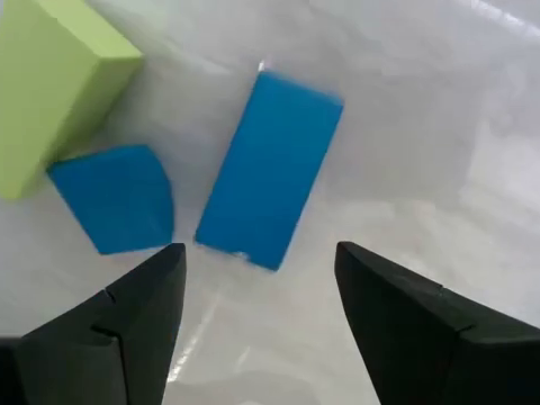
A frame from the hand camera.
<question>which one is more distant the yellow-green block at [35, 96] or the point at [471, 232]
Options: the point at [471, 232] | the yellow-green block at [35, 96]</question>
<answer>the point at [471, 232]</answer>
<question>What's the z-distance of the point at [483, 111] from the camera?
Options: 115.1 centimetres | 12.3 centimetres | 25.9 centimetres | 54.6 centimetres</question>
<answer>12.3 centimetres</answer>
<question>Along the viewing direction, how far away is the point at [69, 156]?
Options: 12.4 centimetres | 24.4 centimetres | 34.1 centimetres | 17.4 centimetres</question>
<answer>12.4 centimetres</answer>
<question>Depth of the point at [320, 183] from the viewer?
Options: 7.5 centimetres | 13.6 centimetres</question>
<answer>13.6 centimetres</answer>
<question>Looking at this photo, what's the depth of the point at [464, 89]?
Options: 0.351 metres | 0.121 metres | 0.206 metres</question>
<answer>0.121 metres</answer>
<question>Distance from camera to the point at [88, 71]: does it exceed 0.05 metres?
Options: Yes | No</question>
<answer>Yes</answer>
